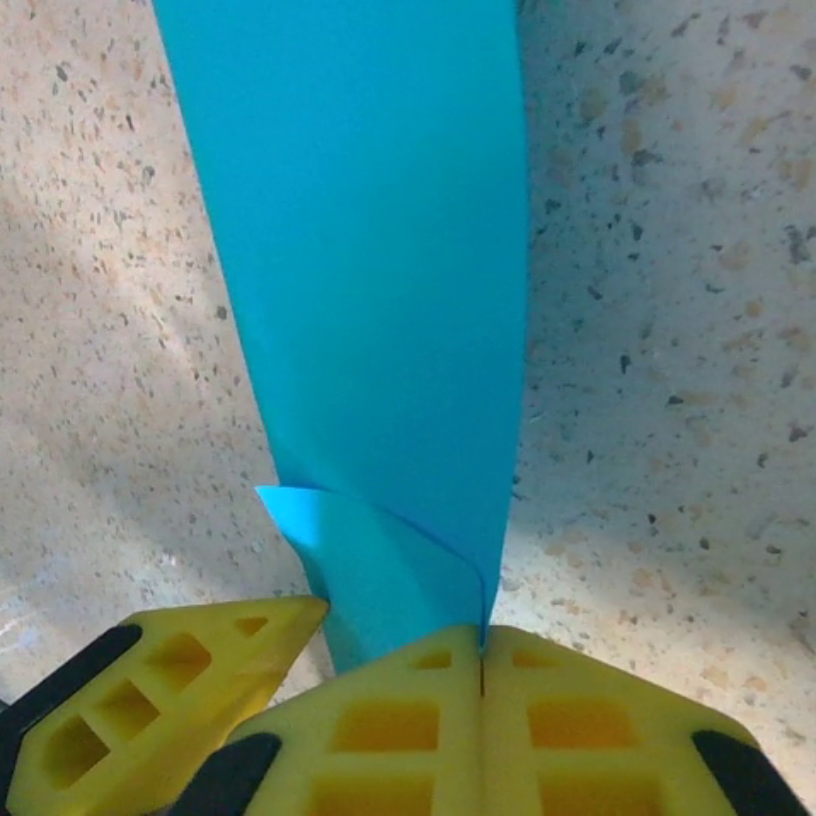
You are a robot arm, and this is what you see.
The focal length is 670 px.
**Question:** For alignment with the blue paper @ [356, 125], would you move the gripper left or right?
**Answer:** Confirmed: left.

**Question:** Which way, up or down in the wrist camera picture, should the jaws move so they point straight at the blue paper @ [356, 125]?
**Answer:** Shift up.

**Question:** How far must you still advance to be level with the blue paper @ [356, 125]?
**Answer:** Close to 2.1 in.

